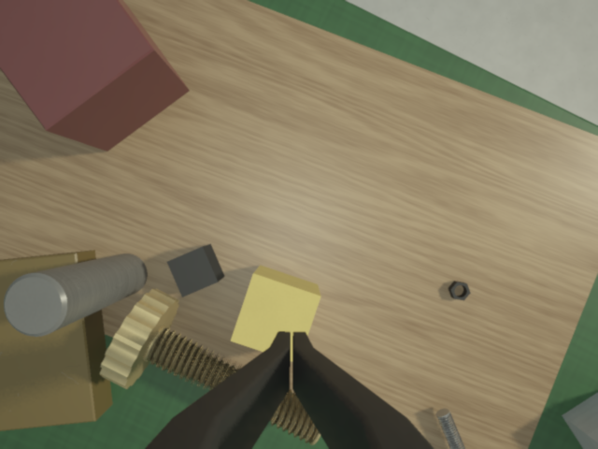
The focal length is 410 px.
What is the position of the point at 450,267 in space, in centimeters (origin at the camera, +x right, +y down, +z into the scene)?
(8.6, 2.4, 23.1)

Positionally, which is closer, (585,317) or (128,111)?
(128,111)

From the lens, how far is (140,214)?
0.230m

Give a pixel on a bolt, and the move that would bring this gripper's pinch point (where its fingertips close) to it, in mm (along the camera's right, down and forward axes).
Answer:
[182,358], offset (-55, 20, 53)

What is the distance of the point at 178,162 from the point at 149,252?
53mm

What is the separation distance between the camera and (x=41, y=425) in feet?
0.694

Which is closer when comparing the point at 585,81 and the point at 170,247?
the point at 170,247

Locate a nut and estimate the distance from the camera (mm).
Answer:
(464, 293), 228 mm

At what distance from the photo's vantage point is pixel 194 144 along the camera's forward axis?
9.03 inches

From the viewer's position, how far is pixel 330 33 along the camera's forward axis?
22.8 centimetres

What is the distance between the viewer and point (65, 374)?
0.211 meters

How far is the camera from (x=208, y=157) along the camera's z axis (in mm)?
230

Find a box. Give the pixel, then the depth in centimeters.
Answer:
(51, 361), 21.1 centimeters

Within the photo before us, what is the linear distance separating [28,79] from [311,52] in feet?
0.452

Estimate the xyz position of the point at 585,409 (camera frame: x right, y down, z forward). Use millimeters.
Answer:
(160, 103, 228)

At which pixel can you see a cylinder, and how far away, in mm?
(71, 292), 154 mm

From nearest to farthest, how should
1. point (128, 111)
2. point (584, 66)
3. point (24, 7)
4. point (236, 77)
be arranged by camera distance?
point (24, 7) → point (128, 111) → point (236, 77) → point (584, 66)

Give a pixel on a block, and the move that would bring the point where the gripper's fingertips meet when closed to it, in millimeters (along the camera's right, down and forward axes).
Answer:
(85, 67), offset (-87, -112, 23)

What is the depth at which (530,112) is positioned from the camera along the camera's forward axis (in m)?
0.229

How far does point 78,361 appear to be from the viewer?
0.692ft

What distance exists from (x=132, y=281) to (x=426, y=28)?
1.117 meters

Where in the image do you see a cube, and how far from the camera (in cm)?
(275, 308), 19.7 cm

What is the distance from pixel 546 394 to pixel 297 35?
247mm
